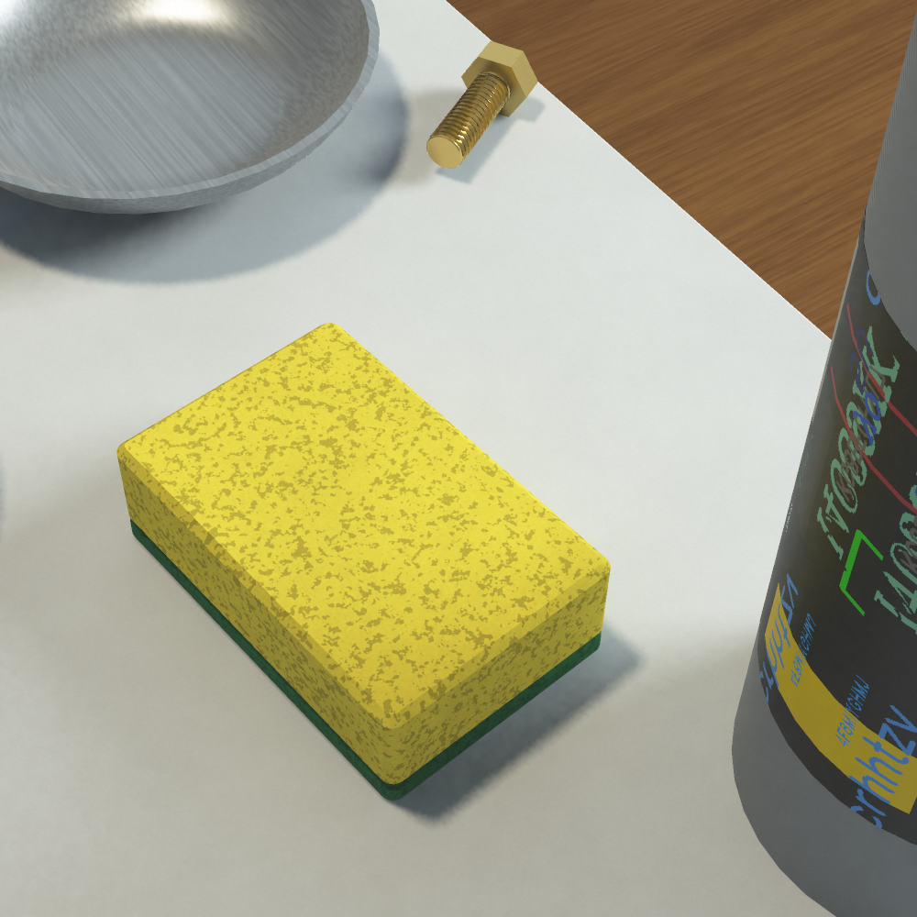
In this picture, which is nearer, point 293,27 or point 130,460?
point 130,460

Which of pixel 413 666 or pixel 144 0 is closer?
pixel 413 666

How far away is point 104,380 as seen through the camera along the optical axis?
0.471m

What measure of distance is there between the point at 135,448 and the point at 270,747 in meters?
0.075

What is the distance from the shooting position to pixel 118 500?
1.461 feet

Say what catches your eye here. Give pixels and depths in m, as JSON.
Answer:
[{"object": "bolt", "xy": [481, 102], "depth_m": 0.525}]

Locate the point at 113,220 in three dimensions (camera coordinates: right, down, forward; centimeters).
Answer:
(-9.8, -6.8, 51.0)

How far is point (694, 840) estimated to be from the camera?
388mm

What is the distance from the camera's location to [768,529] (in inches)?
17.45

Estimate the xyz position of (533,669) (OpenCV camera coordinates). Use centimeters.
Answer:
(1.7, 4.7, 39.9)

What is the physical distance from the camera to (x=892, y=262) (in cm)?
26.9

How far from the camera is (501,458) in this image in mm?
456

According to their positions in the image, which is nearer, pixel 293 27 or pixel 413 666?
pixel 413 666

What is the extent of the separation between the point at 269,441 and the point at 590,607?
0.083m

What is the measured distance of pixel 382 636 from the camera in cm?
38.1

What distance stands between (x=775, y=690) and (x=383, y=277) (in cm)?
18.9

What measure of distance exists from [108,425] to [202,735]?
97 mm

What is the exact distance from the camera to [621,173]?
0.527 meters
